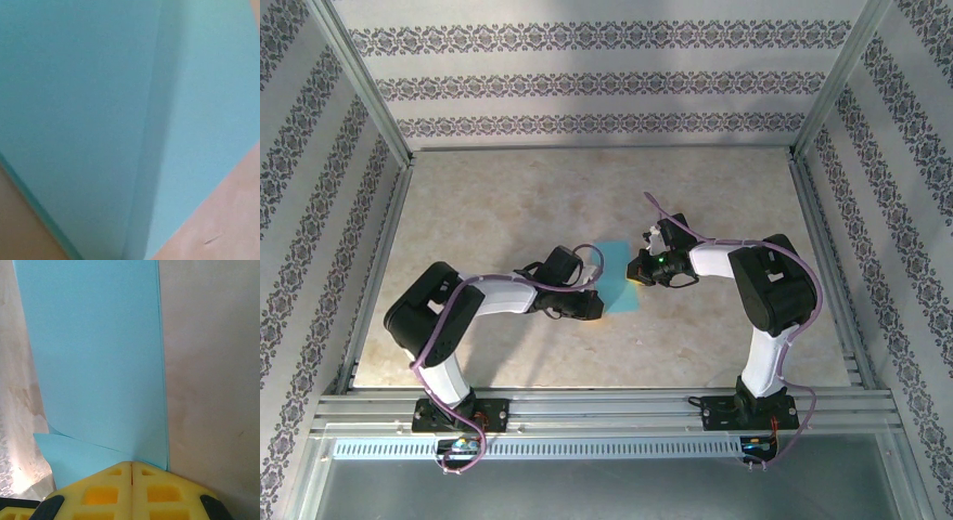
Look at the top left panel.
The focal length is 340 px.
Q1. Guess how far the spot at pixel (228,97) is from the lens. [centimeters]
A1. 11.4

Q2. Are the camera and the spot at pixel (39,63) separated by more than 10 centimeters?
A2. no

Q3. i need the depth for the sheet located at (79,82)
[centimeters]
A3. 8.2

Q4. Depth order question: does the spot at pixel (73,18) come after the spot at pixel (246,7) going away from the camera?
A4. no

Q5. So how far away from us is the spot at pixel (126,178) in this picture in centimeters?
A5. 9.0

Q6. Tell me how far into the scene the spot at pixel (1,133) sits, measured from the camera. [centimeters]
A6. 7.1

